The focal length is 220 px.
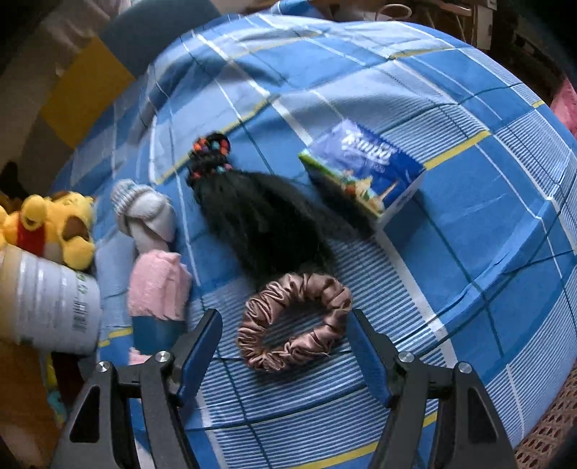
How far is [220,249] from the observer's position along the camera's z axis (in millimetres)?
171

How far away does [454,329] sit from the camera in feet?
0.317

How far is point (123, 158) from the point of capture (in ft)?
1.230

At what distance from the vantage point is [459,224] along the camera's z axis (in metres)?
0.115

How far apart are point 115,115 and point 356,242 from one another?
0.753 metres

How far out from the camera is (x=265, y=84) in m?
0.220

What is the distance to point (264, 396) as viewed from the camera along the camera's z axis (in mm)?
124

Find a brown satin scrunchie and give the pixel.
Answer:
(294,321)

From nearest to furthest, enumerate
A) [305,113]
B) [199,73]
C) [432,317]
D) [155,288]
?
[432,317] → [155,288] → [305,113] → [199,73]

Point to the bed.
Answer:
[469, 253]

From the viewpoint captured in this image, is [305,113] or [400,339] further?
[305,113]

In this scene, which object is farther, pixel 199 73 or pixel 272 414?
pixel 199 73

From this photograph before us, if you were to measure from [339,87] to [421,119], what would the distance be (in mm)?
88

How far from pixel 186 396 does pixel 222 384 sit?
89mm

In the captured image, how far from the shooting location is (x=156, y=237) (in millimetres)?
174

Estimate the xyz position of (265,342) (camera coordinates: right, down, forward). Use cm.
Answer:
(-1.2, 5.9, 13.7)

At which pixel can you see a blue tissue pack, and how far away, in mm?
[364, 177], 120 mm

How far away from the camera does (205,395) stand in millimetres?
137

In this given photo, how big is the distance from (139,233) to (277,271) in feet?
0.443

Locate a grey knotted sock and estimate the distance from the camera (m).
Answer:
(144, 213), 0.168 m

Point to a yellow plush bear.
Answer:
[54, 224]

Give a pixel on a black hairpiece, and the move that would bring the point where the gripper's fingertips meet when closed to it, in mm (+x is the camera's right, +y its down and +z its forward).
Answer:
[260, 213], offset (-15, -59, 2)

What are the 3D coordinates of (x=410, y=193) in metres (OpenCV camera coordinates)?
(0.081, -0.037, 0.121)
